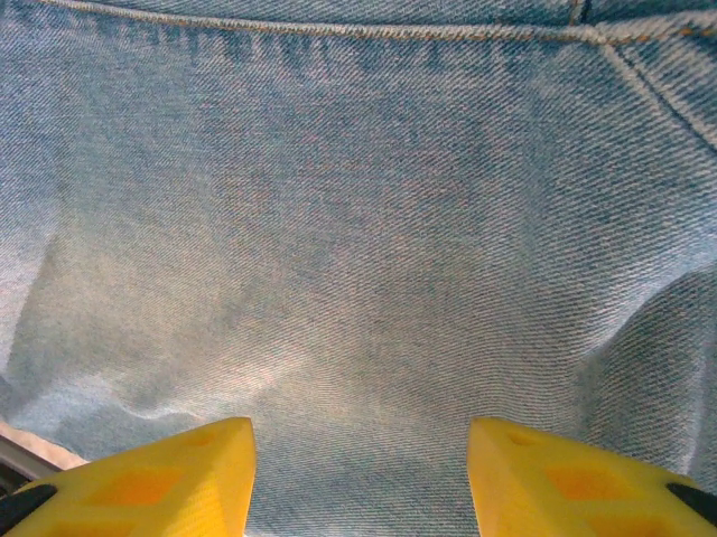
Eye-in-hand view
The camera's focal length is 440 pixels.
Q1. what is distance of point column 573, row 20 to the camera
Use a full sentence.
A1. In this image, the depth of point column 573, row 20 is roughly 95 millimeters.

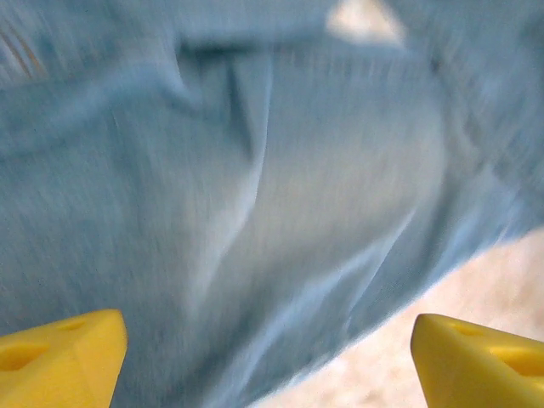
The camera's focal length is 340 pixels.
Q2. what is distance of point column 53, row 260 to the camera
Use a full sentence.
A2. In this image, the depth of point column 53, row 260 is roughly 183 millimeters.

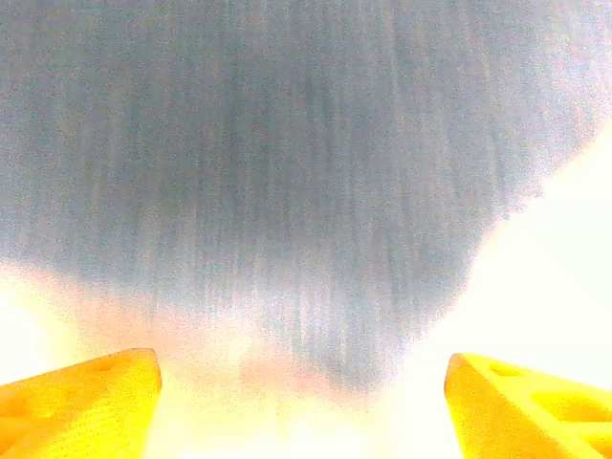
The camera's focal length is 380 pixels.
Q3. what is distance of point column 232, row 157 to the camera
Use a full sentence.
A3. In this image, the depth of point column 232, row 157 is roughly 100 millimeters.

